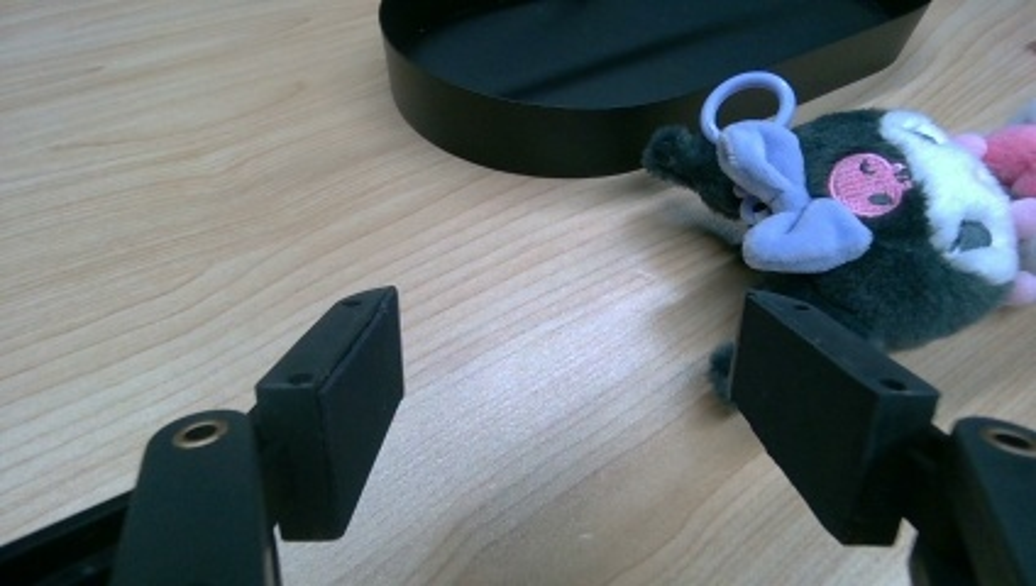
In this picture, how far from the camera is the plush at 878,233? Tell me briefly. The depth of the plush at 878,233 is 0.132 m.
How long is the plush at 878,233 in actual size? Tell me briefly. In the real world, the longest dimension of the plush at 878,233 is about 0.097 m.
